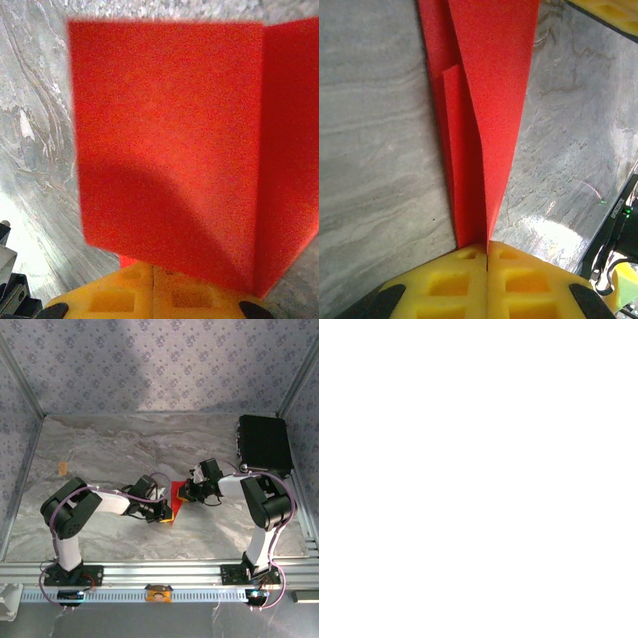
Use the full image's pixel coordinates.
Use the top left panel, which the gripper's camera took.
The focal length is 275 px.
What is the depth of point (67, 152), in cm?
12.7
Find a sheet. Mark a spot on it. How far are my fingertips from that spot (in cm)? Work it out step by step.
Where the fingertips would meet: at (154, 273), depth ≈ 9.3 cm
Sheet: at (207, 140), depth ≈ 5.6 cm
Forward = object depth - fingertip depth = 5.6 - 9.3 = -3.7 cm
Right of the fingertips ≈ 1.0 cm
Down from the fingertips ≈ -4.1 cm
Distance = √(forward² + right² + down²) = √((-3.7)² + 1.0² + (-4.1)²) = 5.6 cm
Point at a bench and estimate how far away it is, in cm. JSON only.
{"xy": [4, 126], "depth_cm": 20.2}
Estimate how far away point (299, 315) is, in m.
0.06
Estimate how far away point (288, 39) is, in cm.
4.5
